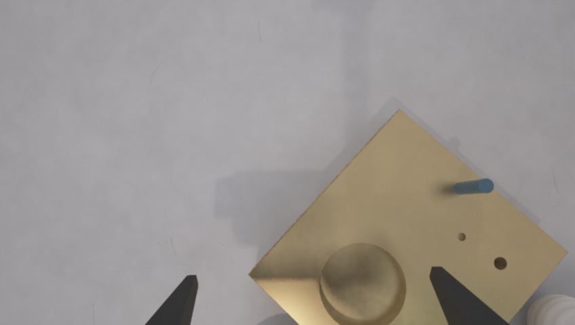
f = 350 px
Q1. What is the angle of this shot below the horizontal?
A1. around 83°

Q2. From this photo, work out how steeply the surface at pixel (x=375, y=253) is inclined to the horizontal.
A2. around 0°

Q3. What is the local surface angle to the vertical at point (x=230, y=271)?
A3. around 90°

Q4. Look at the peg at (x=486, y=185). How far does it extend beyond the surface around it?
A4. around 0.03 m

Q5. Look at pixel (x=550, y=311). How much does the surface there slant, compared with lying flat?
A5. around 65°

